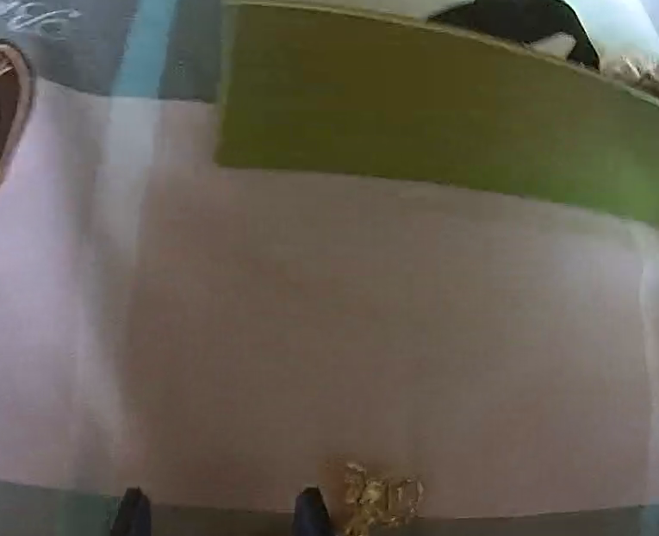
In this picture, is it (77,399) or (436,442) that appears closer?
(77,399)

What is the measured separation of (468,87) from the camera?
131mm

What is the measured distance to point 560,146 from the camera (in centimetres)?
15.6

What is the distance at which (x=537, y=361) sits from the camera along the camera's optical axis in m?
0.17

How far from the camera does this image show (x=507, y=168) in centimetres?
17.3

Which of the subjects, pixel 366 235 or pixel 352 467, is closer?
pixel 352 467

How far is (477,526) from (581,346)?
0.07 m

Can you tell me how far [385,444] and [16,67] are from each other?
18.2 centimetres

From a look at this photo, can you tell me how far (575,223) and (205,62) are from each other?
152mm

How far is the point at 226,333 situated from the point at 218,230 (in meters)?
0.03

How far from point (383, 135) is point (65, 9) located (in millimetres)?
136

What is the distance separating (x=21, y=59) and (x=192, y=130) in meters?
0.07

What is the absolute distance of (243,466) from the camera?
0.14 m

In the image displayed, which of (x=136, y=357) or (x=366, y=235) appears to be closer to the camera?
(x=136, y=357)

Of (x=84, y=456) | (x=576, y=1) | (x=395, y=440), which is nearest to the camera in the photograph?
(x=84, y=456)

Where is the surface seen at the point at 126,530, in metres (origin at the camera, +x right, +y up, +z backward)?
(-0.038, -0.050, -0.087)

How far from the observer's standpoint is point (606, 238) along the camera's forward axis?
0.20 m

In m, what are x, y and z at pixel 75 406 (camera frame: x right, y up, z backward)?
(-0.070, -0.037, -0.131)

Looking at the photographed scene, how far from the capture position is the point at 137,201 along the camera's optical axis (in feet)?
0.51

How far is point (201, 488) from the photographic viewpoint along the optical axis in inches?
5.19

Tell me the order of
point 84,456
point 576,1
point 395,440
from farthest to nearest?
point 576,1 > point 395,440 > point 84,456

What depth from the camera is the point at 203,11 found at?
19.0cm

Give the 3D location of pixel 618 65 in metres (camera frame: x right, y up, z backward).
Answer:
(0.133, 0.096, -0.202)
